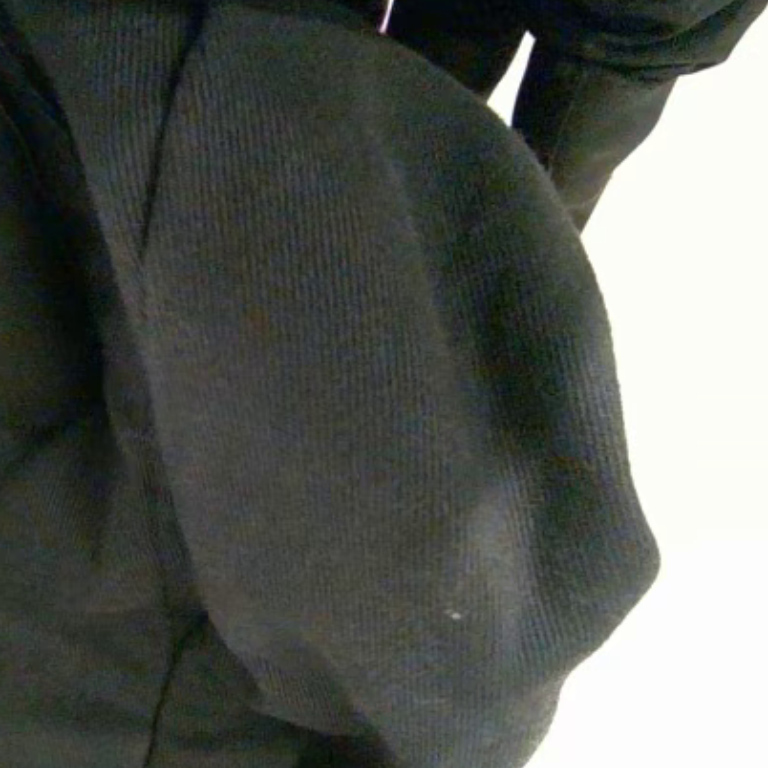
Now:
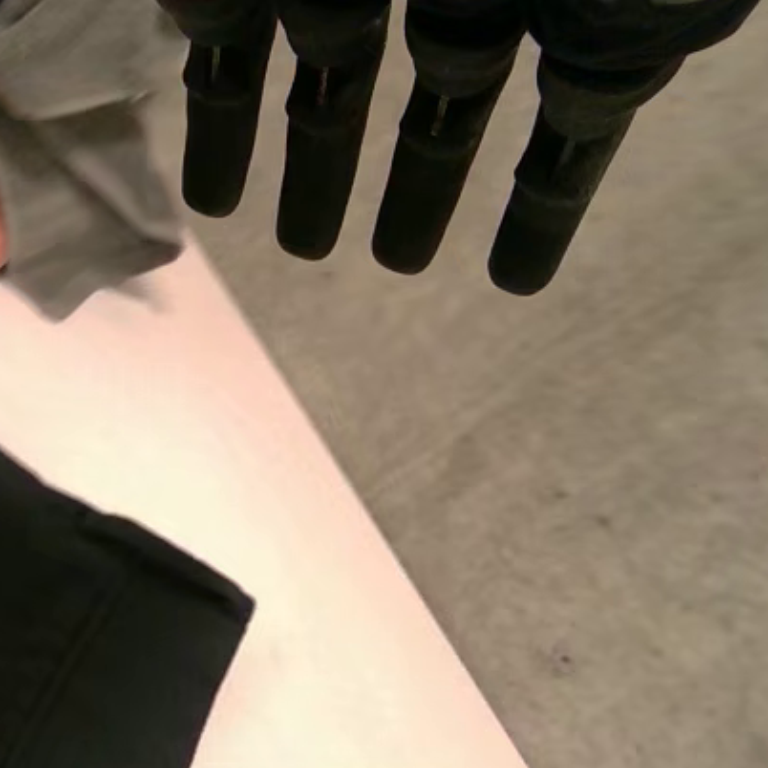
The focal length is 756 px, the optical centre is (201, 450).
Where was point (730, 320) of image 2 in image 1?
out of view
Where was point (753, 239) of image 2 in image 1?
out of view
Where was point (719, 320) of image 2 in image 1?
out of view
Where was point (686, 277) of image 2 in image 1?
out of view
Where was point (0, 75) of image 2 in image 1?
out of view
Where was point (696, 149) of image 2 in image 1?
out of view
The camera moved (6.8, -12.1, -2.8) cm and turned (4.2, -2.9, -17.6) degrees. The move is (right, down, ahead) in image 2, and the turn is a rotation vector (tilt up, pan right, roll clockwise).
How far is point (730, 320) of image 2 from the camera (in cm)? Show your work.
Same point in image 1: out of view, so can't triangulate
Depth ≈ 55.7 cm
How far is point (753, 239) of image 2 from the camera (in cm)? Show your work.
Same point in image 1: out of view, so can't triangulate
Depth ≈ 55.1 cm
